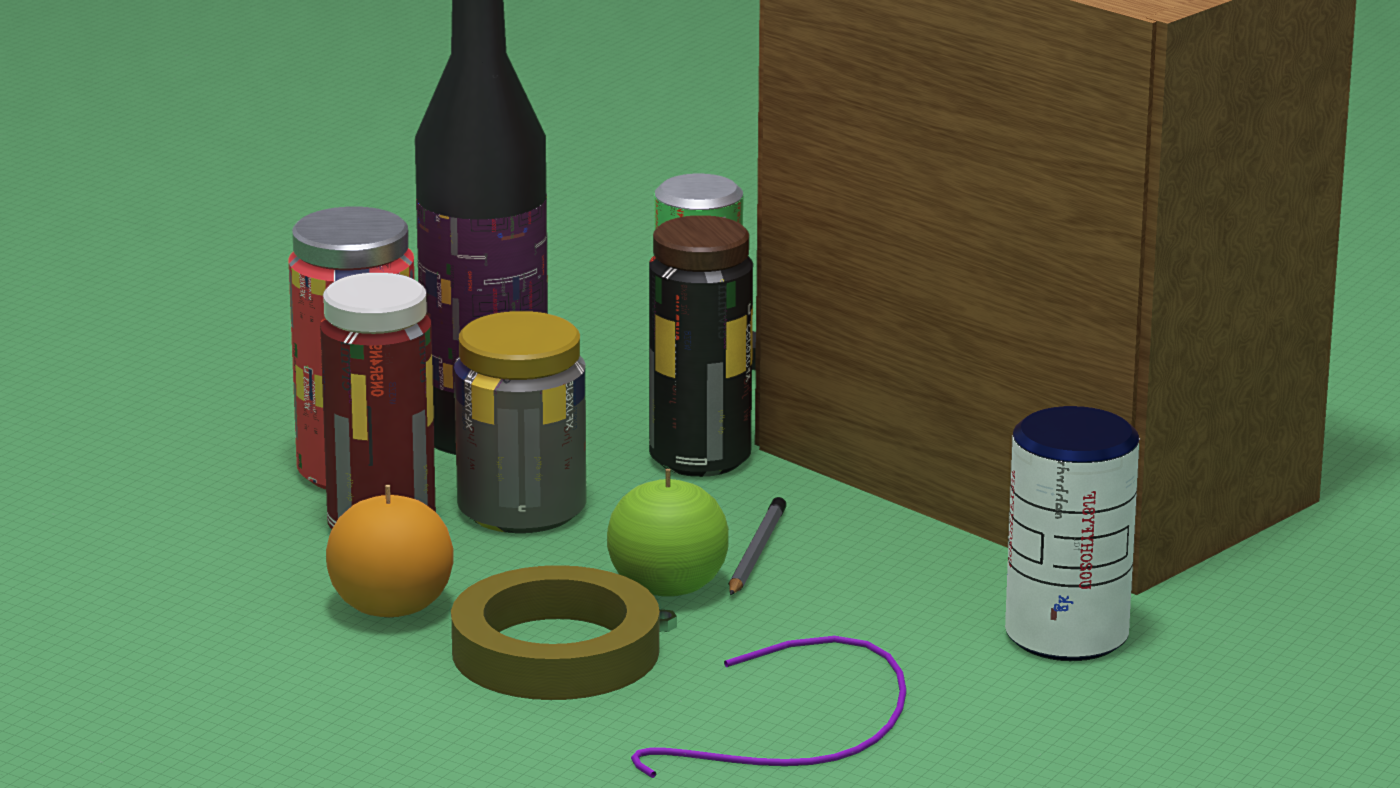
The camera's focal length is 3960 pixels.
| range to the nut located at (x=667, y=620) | 2.1 m |
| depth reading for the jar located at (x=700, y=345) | 2.3 m |
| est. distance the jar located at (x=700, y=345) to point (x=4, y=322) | 0.5 m |
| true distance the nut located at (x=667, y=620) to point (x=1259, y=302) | 0.4 m |
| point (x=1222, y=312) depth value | 2.1 m |
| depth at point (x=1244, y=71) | 2.1 m |
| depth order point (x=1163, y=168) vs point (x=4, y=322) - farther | point (x=4, y=322) |
